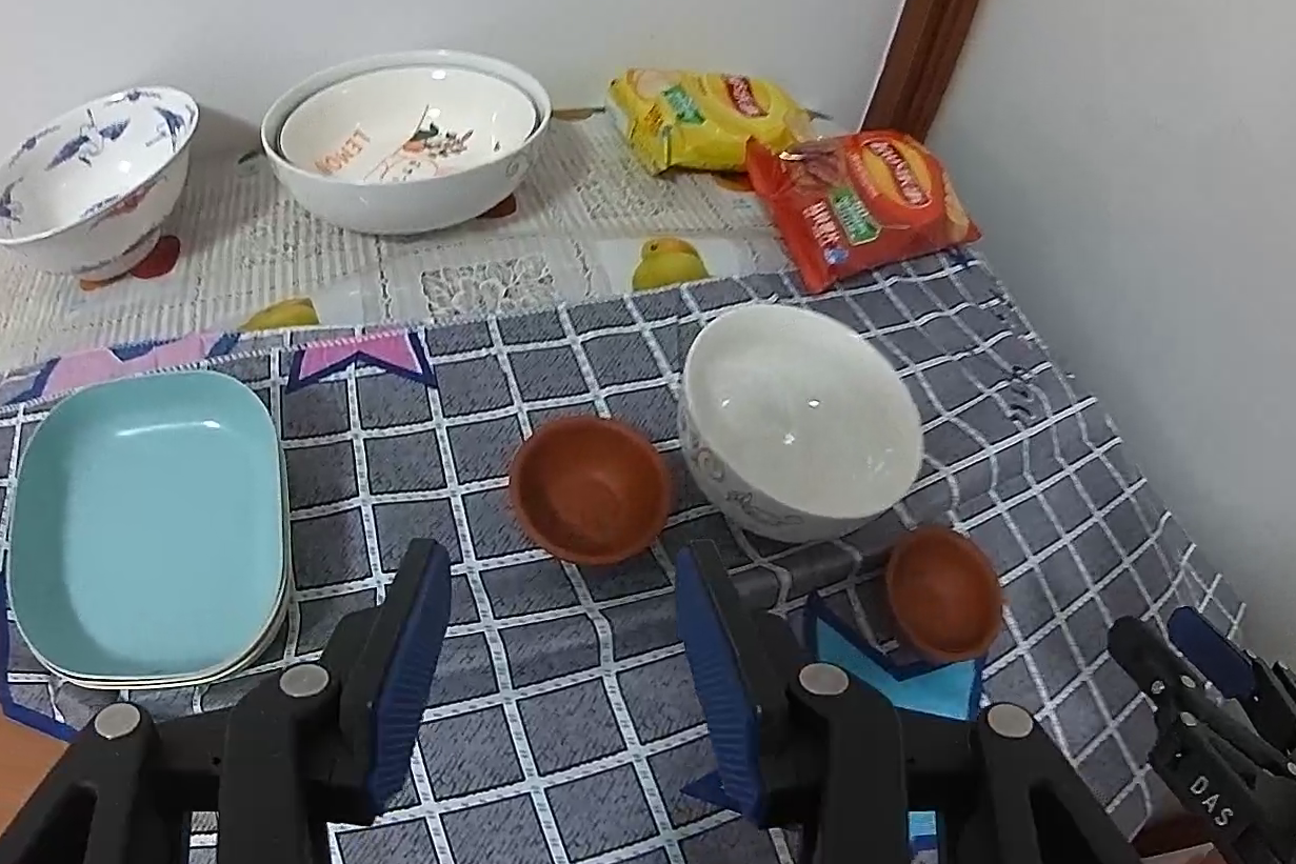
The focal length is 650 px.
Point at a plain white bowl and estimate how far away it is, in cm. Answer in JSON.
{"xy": [797, 424], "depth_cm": 32.0}
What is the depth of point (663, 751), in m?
0.234
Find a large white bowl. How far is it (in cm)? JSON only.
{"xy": [90, 186], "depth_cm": 38.8}
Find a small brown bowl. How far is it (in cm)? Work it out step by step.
Position in the image: (586, 486)
Edge pixels: (509, 490), (670, 490)
Size in the image = 670 - 509 = 161 px
Physical size ~ 7.1 cm
Distance = focal length * physical size / size in the image = 650 * 7.1 / 161 = 28.7 cm
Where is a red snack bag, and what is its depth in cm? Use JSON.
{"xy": [856, 201], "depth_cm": 40.6}
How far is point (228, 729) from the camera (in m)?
0.065
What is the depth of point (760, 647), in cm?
8.4
